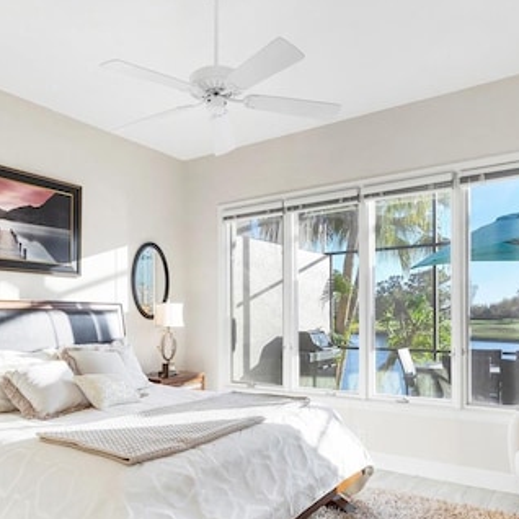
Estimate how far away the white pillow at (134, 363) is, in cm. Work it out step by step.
Edges: (118, 342), (143, 390)
Physical span ≈ 39.5 cm
Span in pixels = √((143 - 118)² + (390 - 342)²) = 54 px
Focal length ≈ 520 px
Distance from the camera = focal length · physical span / span in pixels = 520 · 39.5 / 54 = 380.4 cm
